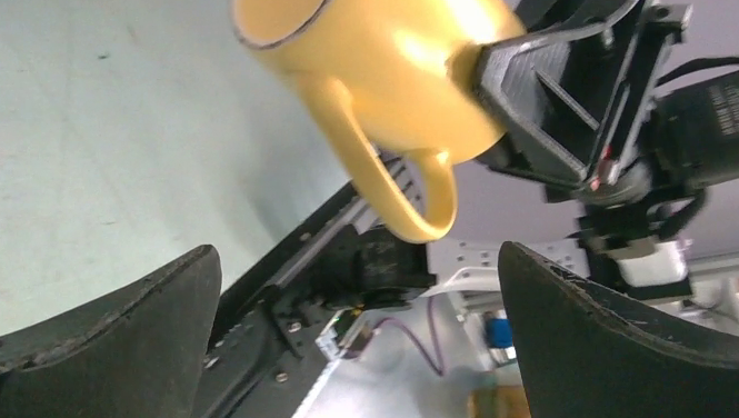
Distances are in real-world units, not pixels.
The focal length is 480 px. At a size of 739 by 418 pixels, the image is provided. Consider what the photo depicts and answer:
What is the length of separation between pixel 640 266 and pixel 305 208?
381mm

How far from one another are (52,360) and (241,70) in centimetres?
55.9

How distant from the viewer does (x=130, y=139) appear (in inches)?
17.31

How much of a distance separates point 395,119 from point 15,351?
0.120 m

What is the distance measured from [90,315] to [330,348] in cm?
50.6

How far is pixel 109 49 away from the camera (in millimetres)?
443

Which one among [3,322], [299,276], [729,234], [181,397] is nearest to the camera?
[181,397]

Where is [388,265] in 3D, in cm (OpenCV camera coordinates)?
(1.9, 5.8, 50.0)

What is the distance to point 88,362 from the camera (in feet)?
0.253

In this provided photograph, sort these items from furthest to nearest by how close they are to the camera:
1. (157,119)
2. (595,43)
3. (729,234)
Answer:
(729,234), (157,119), (595,43)

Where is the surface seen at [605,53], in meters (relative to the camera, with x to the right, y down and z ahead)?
(0.102, -0.067, 0.205)

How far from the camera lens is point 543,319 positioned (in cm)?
11.4

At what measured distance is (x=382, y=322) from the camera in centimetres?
67.4

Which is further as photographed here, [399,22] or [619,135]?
[619,135]

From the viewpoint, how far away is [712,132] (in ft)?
0.833

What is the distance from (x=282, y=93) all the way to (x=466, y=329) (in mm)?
527

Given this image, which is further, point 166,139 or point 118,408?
point 166,139

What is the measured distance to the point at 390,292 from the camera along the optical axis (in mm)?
503

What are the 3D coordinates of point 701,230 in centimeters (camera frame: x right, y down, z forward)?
(49.0, 3.2, 70.5)

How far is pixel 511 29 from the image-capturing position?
171mm

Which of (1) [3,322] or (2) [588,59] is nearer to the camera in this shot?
(2) [588,59]

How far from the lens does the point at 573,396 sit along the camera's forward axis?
99 millimetres

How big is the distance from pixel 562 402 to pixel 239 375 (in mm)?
418
